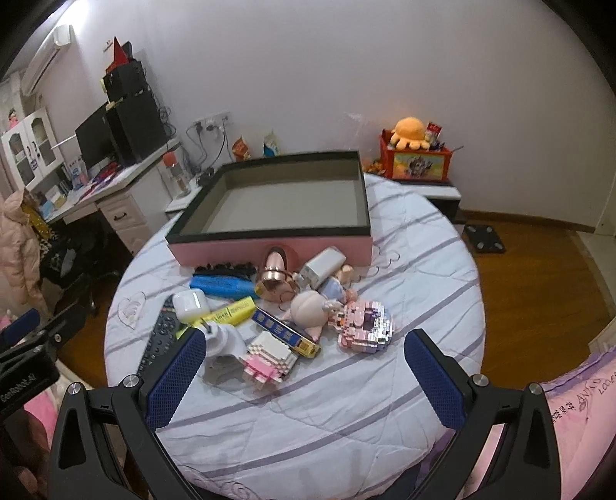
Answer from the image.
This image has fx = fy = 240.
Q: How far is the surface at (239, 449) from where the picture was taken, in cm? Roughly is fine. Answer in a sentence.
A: The distance from the camera to the surface at (239, 449) is 16 cm.
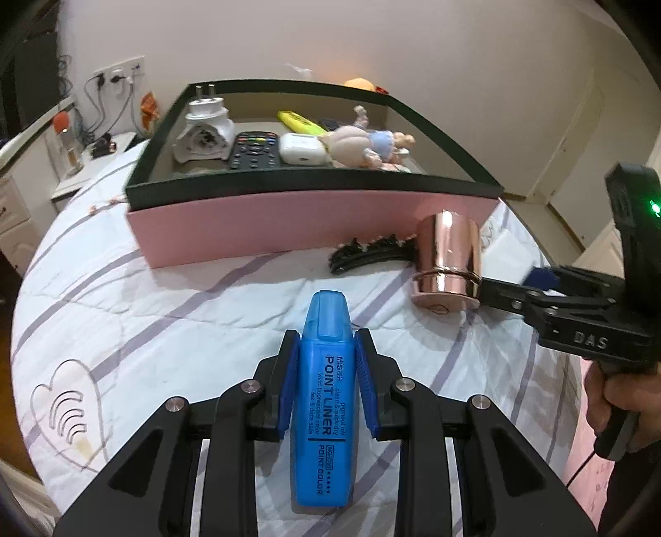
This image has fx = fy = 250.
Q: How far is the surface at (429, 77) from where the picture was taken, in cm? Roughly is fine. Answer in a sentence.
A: The distance from the camera to the surface at (429, 77) is 96 cm.
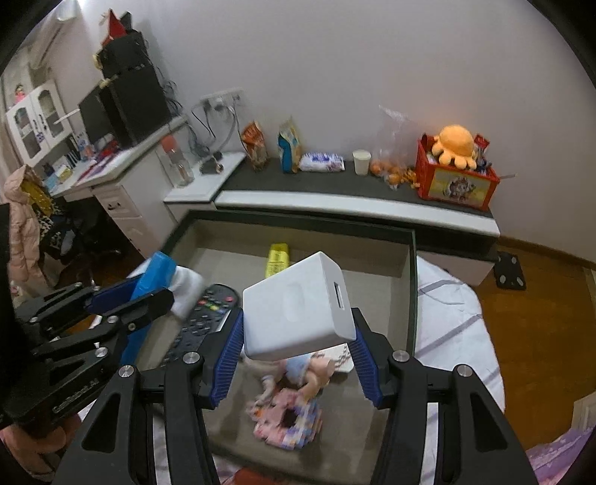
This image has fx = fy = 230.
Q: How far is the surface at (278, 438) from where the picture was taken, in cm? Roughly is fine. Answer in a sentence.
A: The distance from the camera to the surface at (278, 438) is 13 cm.
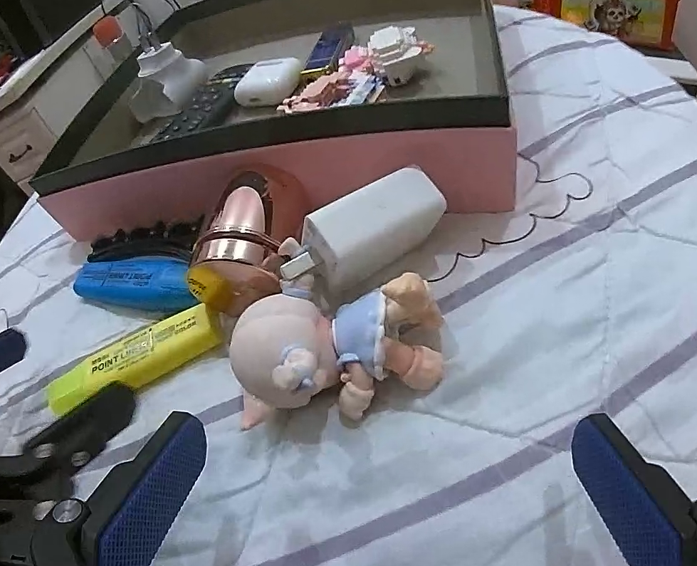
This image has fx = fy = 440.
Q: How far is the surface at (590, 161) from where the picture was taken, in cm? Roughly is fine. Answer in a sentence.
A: The distance from the camera to the surface at (590, 161) is 18 cm.
